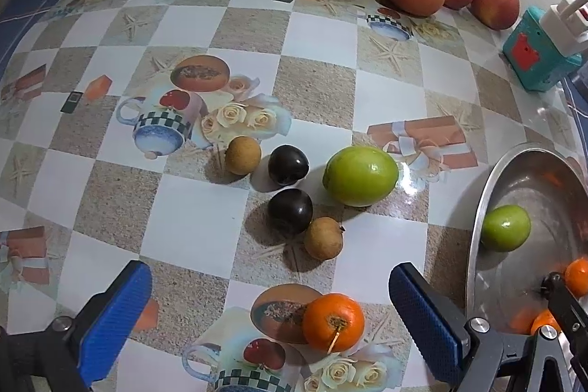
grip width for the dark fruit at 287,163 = 2.6 cm
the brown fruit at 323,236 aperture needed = 2.3 cm
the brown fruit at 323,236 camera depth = 16.3 cm
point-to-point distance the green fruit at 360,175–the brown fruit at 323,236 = 4.2 cm
